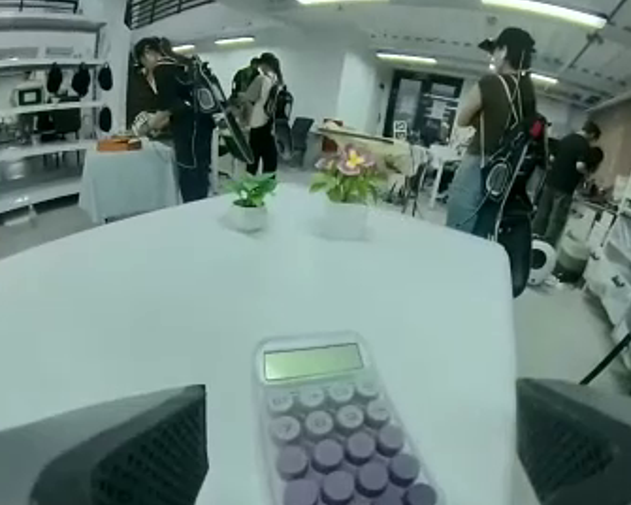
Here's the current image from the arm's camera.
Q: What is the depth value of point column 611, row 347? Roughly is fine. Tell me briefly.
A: The distance between the lens and point column 611, row 347 is 1.3 m.
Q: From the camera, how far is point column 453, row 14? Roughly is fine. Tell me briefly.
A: The distance from the camera to point column 453, row 14 is 2.9 m.
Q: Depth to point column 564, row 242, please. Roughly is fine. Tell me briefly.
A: From the viewpoint of this photo, point column 564, row 242 is 2.2 m away.
